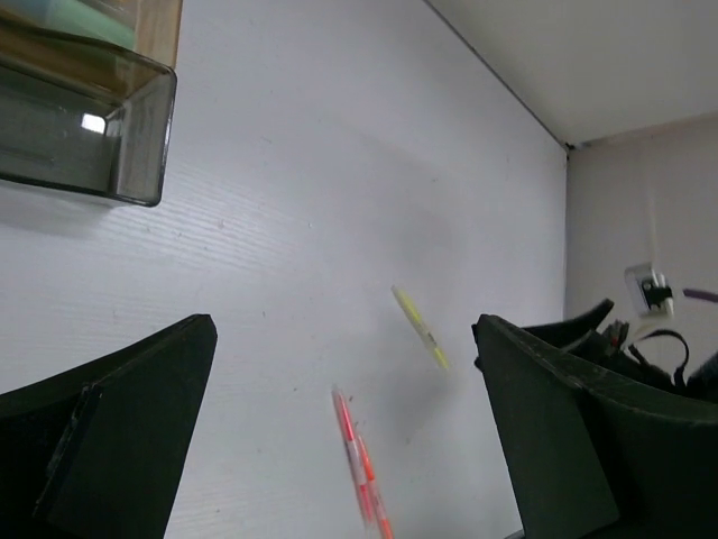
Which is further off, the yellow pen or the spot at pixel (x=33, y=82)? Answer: The yellow pen
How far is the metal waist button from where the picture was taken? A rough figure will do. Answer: I'd need a view that shows the metal waist button, and this one doesn't.
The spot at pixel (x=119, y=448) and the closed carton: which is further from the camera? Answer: There isn't a closed carton in this view.
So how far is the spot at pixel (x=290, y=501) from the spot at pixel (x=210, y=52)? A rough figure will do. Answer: 15 in
